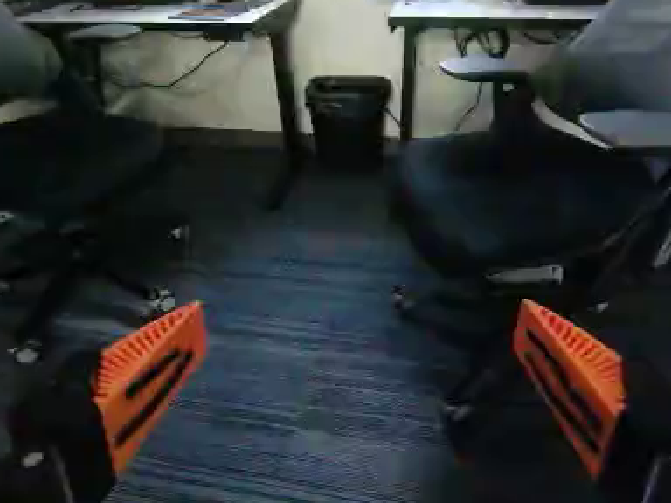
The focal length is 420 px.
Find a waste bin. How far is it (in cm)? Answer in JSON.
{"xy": [352, 123], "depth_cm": 182.9}
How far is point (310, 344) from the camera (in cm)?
120.1
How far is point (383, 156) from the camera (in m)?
2.046
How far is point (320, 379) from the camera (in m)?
1.109
